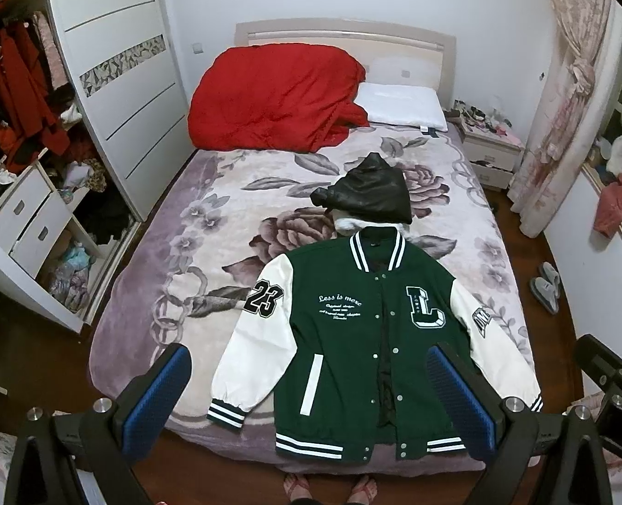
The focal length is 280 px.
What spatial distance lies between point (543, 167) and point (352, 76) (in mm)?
1336

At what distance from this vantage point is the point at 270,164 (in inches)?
47.13

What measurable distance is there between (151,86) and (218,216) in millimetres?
1228

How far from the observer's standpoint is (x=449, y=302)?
2.413 ft

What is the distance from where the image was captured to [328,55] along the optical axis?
131.6 cm

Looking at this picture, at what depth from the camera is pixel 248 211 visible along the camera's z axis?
1.027m

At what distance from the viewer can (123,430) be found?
59mm

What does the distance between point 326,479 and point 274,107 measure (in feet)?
5.339

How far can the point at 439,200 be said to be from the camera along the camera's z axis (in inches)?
41.23

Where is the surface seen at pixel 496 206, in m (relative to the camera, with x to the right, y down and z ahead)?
(1.362, -0.349, 1.752)

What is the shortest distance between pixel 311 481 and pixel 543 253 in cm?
195.0

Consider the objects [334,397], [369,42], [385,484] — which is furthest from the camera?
[369,42]

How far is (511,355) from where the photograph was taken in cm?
62.2

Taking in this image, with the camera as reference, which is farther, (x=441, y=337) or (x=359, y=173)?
(x=359, y=173)

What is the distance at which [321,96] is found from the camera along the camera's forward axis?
4.159 ft

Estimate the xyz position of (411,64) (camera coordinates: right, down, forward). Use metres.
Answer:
(0.671, -1.276, 1.525)

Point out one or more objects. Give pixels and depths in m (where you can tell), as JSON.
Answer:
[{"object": "green varsity jacket", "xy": [352, 345], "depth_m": 0.677}, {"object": "folded black leather garment", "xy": [366, 193], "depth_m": 0.857}, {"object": "open wardrobe", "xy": [28, 133]}, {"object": "red duvet", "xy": [273, 96], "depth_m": 1.228}]

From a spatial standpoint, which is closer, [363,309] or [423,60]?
[363,309]
